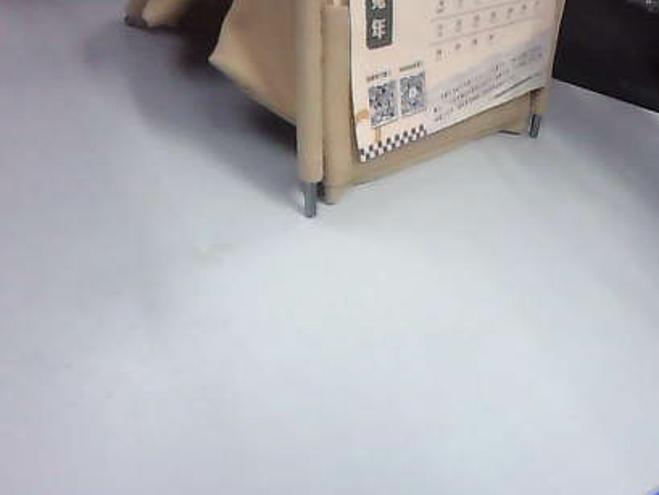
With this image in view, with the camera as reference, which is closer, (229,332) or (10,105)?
(229,332)

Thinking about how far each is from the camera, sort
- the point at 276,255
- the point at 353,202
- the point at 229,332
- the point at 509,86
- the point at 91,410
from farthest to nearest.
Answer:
the point at 509,86 → the point at 353,202 → the point at 276,255 → the point at 229,332 → the point at 91,410

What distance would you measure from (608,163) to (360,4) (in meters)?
0.229

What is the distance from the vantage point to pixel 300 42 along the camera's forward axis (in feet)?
0.919

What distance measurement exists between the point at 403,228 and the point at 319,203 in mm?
40

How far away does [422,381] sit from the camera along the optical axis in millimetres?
272

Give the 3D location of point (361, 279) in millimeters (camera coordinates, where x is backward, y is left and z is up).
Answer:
(-299, -13, -13)

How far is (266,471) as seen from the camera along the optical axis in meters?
0.227

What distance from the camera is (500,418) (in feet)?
0.888

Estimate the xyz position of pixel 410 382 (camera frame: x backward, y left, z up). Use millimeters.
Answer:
(-269, -30, -50)

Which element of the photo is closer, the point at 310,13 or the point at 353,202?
the point at 310,13

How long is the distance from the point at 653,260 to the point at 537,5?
0.496ft

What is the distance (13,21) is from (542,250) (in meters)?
0.263

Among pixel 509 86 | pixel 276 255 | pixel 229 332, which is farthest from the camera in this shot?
pixel 509 86

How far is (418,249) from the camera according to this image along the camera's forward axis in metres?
0.325

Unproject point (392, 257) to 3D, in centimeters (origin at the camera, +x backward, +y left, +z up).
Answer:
(-31.5, -2.7, -0.4)

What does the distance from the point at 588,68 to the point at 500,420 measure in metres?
0.356

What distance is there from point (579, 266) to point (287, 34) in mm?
182

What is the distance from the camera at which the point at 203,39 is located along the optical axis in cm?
38.3

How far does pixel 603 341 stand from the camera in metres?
0.323

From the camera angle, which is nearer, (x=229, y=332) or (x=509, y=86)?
(x=229, y=332)

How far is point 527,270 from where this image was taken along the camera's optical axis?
340 mm

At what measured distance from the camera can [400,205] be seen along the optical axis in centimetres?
34.4
